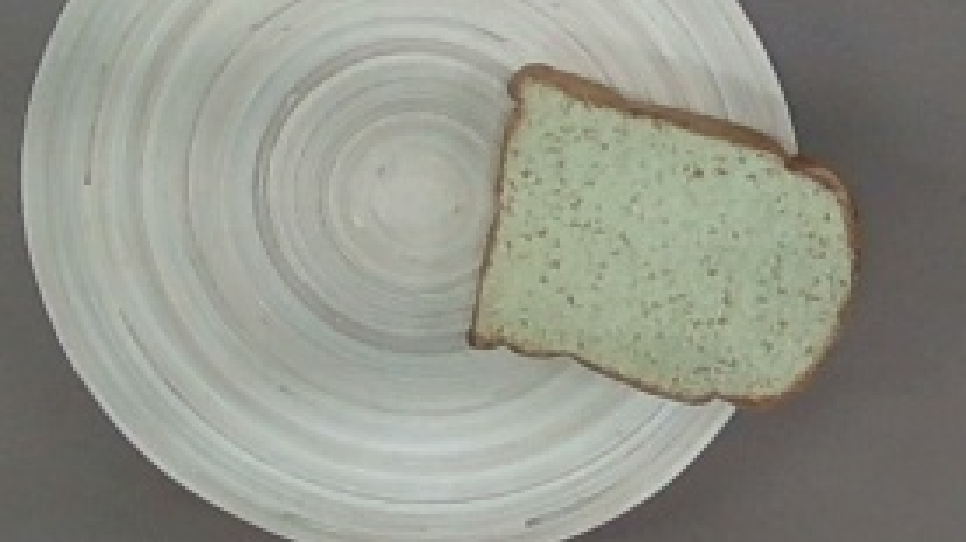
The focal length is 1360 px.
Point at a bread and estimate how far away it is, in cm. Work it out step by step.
Pixel: (666, 250)
Opposite edges: (497, 202), (849, 298)
Span in pixels = √((849 − 497)² + (298 − 202)²) = 365 px
True span ≈ 14.0 cm
Depth = focal length × true span ÷ span in pixels = 1360 × 14.0 ÷ 365 = 52.2 cm
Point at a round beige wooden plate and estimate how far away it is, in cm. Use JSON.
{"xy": [267, 99], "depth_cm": 53.6}
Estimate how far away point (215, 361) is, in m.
0.563
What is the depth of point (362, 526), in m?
0.583
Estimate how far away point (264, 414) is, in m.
0.572
